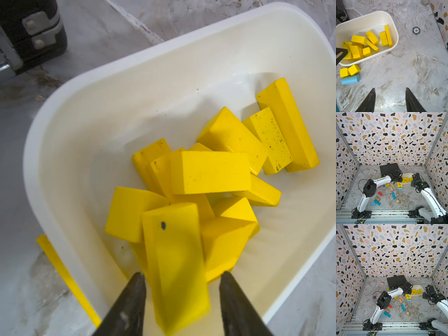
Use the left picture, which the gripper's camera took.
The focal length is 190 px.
From the wrist camera, does the yellow building blocks @ (210, 171) show up left or right of the gripper? Tell me briefly.
Answer: It's right for the yellow building blocks @ (210, 171).
From the wrist camera, does the white bin @ (98, 122) show up left or right of the gripper? Tell me briefly.
Answer: It's left for the white bin @ (98, 122).
Forward distance along the gripper's pointing direction, fingertips to the white bin @ (98, 122)? No need to be exact. Tell me briefly.
Answer: 7 centimetres ahead.
up or down, end-effector frame, gripper line to the white bin @ (98, 122), how far
No need to be exact. Tell me briefly.
Answer: A correction of 6 centimetres up.
How far is the yellow bar @ (175, 261) from the end effector fingertips? No need to be exact. Tell me briefly.
Answer: My estimate: 1 centimetre.
